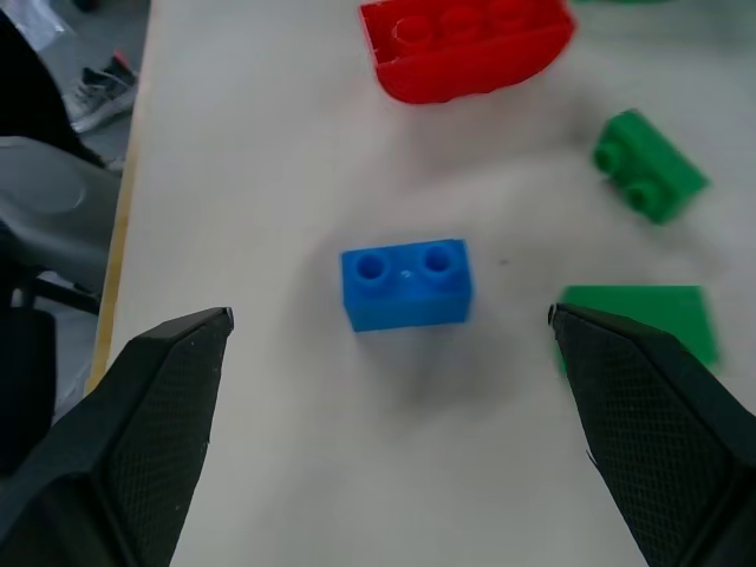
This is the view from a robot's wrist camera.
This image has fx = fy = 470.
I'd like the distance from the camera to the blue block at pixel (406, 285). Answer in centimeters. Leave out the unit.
11.2

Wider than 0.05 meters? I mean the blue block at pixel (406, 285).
no

